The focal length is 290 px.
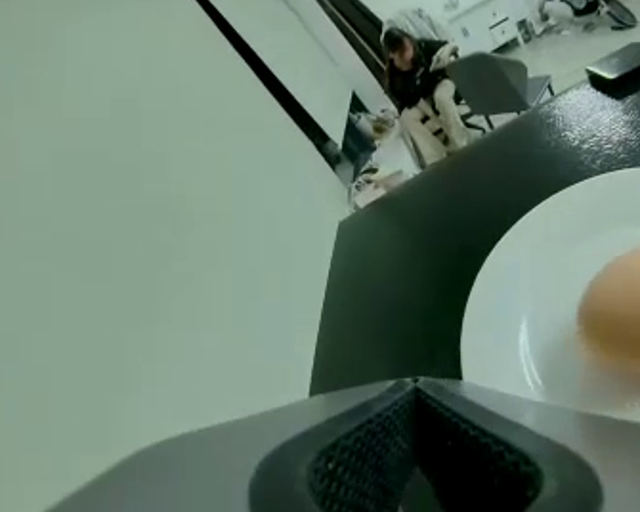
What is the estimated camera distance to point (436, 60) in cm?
166.2

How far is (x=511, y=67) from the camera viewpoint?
104.1 centimetres

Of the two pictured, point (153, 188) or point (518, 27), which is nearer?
point (153, 188)

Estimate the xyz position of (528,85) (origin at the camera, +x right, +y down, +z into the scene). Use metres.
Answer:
(1.213, -1.083, 1.282)

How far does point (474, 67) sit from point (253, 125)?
1.14 meters

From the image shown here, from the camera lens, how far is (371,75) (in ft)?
9.55

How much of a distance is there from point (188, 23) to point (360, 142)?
1.71m

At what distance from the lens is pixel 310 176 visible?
135.0cm

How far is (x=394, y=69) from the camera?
1.81 meters

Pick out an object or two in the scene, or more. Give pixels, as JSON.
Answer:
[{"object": "plate", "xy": [541, 308]}]

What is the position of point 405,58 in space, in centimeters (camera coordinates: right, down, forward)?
(51.7, -138.8, 169.5)

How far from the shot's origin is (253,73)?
1318 millimetres

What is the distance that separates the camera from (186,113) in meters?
0.85

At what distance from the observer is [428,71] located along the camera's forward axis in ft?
5.72

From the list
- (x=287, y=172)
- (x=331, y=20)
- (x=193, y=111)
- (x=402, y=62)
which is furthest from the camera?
(x=331, y=20)

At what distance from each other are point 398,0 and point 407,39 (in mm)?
2288

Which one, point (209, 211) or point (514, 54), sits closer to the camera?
point (209, 211)

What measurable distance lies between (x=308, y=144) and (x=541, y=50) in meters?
3.37
